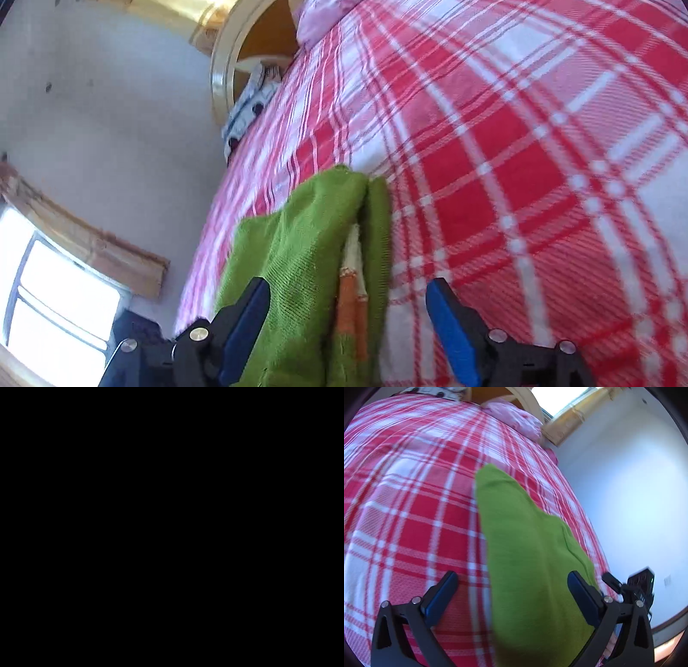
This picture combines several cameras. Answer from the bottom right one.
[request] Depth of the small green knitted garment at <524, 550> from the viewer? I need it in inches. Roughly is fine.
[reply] 4 in
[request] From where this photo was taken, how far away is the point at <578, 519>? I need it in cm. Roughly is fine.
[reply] 43 cm
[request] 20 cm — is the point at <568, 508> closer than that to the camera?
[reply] no
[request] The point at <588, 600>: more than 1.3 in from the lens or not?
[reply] yes
